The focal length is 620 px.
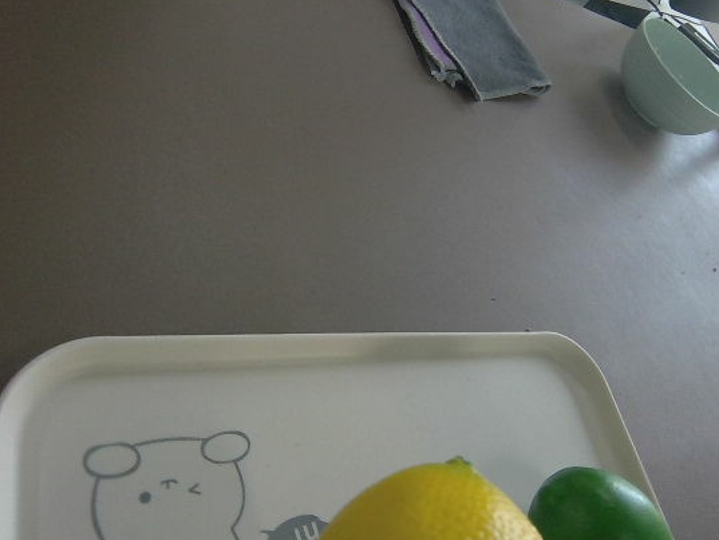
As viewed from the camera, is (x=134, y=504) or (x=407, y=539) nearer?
(x=407, y=539)

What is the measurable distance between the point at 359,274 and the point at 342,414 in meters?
0.080

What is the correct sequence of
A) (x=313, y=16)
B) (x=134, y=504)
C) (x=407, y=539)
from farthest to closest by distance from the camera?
(x=313, y=16) > (x=134, y=504) > (x=407, y=539)

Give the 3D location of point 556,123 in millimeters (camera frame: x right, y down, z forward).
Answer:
(167, -124, 525)

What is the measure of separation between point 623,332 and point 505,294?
104 mm

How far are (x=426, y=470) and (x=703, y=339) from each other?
1.315 feet

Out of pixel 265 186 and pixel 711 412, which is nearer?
pixel 265 186

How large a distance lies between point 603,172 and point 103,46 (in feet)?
1.296

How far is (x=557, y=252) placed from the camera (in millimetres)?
428

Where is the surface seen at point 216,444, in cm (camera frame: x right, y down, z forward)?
(-5.5, 6.7, 24.1)

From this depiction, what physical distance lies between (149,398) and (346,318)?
104 millimetres

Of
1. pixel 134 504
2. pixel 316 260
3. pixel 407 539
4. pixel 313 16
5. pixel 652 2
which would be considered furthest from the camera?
pixel 652 2

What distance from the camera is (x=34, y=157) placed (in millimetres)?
267

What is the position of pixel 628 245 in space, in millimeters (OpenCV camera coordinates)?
(210, -19, 482)

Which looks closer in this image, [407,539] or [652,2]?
[407,539]

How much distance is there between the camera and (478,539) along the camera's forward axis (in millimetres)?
131

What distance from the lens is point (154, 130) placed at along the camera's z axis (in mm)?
307

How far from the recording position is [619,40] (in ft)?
2.316

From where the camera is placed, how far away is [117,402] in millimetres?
231

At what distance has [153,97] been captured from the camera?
31.7 centimetres

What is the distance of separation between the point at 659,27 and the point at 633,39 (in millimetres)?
56

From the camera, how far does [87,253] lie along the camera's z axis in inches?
10.13

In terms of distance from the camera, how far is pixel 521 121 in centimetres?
49.6
